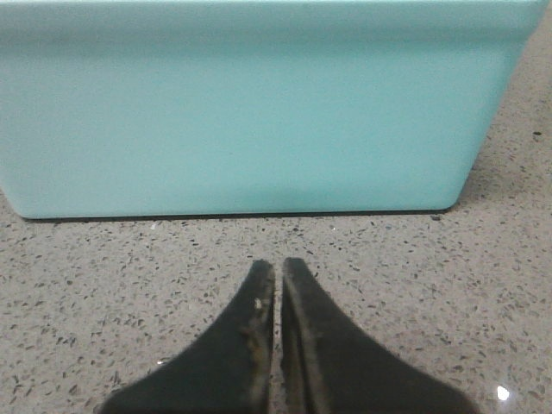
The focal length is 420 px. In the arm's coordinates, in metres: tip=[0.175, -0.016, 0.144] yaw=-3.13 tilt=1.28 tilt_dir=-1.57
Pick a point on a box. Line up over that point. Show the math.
Box: pixel (177, 107)
Spot straight below the gripper: (265, 396)
Error right in the image ~ -0.041 m
Error up in the image ~ 0.085 m
Image right, in the arm's axes = (cos(yaw), sin(yaw)) = (cos(-3.13), sin(-3.13)) = (-1.000, -0.012)
Image up, in the arm's axes = (-sin(yaw), cos(yaw)) = (0.012, -1.000)
Move = error right * image right + error up * image up = -0.041 * (-1.000, -0.012) + 0.085 * (0.012, -1.000) = (0.042, -0.085) m
Target = tip + move = (0.175, -0.016) + (0.042, -0.085) = (0.217, -0.101) m
Distance to move = sqrt(0.042**2 + (-0.085)**2) = 0.095 m
Lined up before moving (within 0.02 m)? 0.095 >= 0.02, so no
